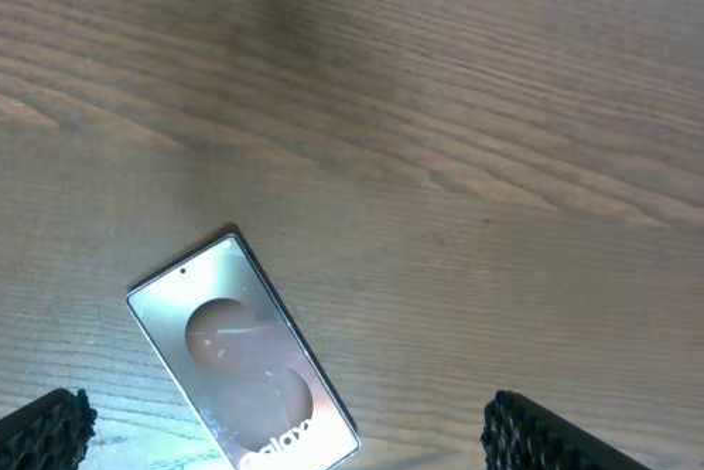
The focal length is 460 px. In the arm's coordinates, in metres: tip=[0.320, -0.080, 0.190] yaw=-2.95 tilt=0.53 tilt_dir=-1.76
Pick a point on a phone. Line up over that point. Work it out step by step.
Phone: at (208, 310)
Where the gripper would land: (221, 320)
Gap right in the picture ≈ -0.009 m
Gap up in the picture ≈ 0.006 m
Picture right, in the arm's axes = (cos(yaw), sin(yaw)) = (cos(-2.95), sin(-2.95)) = (-0.982, -0.190)
Picture up, in the arm's axes = (-sin(yaw), cos(yaw)) = (0.190, -0.982)
Move = gap right · picture right + gap up · picture up = -0.009 · (-0.982, -0.190) + 0.006 · (0.190, -0.982) = (0.010, -0.004) m
Target = tip + move = (0.320, -0.080) + (0.010, -0.004) = (0.330, -0.084) m
Distance to move = √(0.010² + (-0.004)²) = 0.011 m
Lined up before moving (within 0.02 m)? 0.011 < 0.02, so yes
